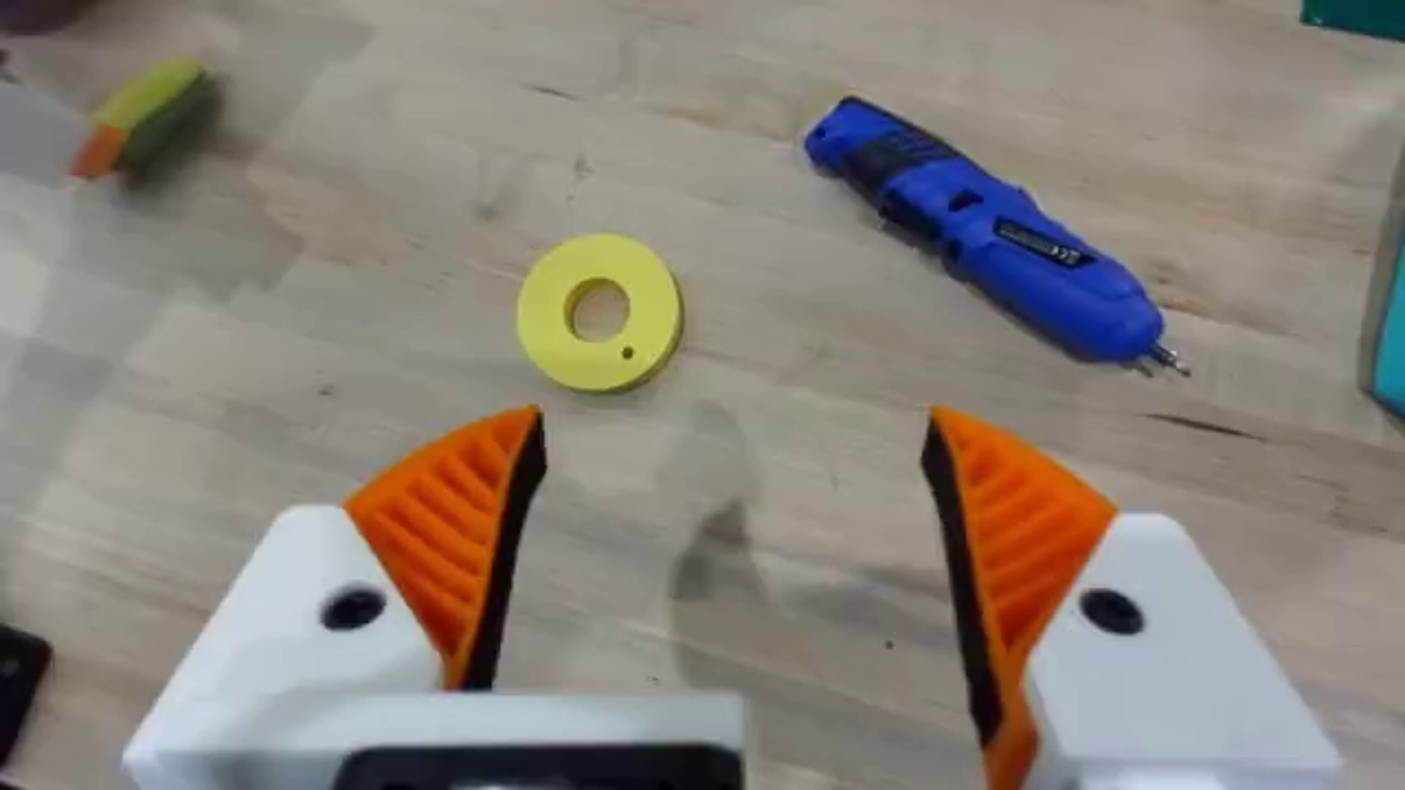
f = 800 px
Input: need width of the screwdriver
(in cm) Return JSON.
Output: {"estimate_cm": 5.0}
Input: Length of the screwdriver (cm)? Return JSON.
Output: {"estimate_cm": 23.4}
